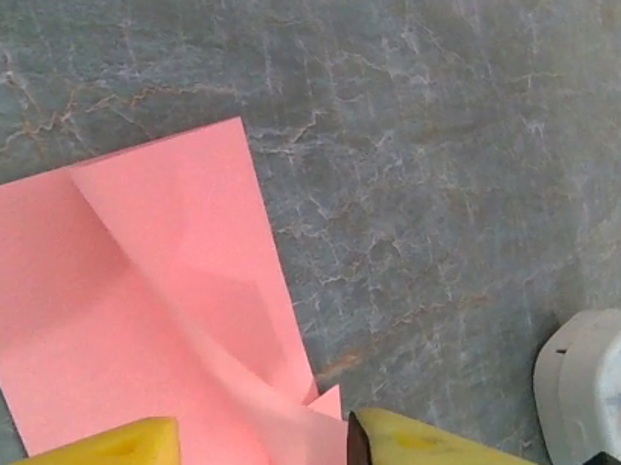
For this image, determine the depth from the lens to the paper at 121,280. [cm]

17.0

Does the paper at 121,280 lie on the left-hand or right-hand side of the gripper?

left

